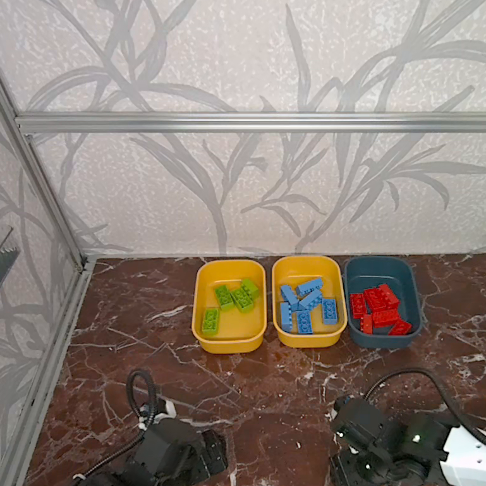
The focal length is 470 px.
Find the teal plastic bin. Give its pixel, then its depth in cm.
(405, 285), 113.7 cm
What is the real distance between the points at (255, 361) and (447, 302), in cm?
49.5
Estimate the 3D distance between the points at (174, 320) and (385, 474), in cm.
63.3
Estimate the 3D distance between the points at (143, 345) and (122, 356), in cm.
5.0
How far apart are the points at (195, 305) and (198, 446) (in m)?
0.472
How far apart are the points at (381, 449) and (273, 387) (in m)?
0.402
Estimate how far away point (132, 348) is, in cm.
105.5
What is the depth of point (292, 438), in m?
0.917
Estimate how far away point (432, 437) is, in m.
0.573
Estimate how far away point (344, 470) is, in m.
0.713
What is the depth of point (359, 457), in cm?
71.3
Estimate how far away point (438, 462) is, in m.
0.544
